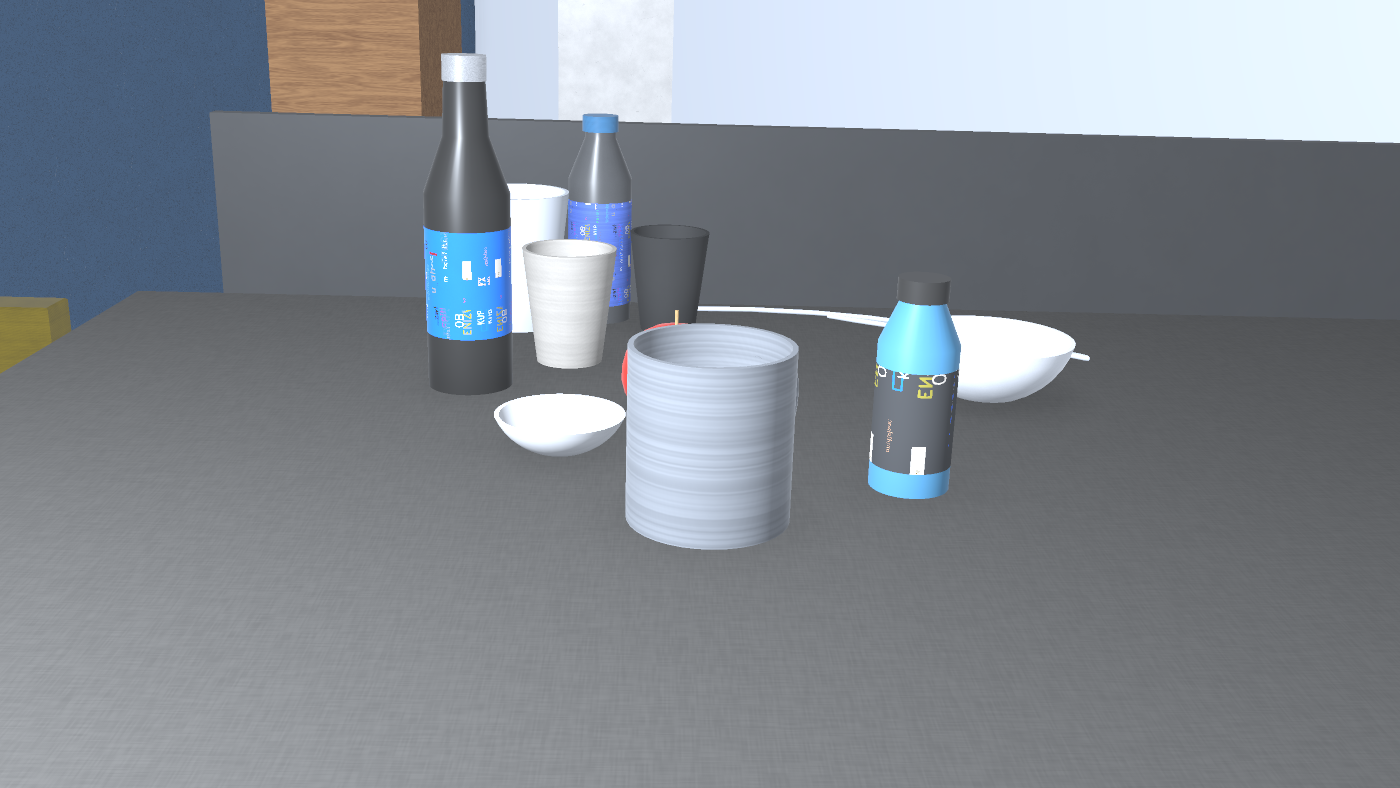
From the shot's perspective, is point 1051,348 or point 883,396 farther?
point 1051,348

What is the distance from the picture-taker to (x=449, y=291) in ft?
3.02

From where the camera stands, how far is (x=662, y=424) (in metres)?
0.69

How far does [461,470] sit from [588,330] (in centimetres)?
23.2

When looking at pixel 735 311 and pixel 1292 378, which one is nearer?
pixel 1292 378

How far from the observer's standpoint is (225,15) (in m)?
4.05

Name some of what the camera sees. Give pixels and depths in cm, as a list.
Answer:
- bowl (559,420): 86.9 cm

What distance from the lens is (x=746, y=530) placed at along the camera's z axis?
2.302 ft

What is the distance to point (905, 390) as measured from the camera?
0.76 meters

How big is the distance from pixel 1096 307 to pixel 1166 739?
103.6 cm

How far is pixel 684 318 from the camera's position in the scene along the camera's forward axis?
111.2 cm

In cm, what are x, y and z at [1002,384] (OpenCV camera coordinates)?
(21.0, -0.7, 92.9)

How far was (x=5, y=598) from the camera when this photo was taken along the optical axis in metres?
0.62

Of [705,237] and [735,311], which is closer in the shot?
[705,237]

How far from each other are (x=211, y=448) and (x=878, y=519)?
40.9 centimetres

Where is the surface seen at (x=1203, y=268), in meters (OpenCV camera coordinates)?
(0.565, -0.141, 1.500)

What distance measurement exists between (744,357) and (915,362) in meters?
0.10

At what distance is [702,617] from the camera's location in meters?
0.63
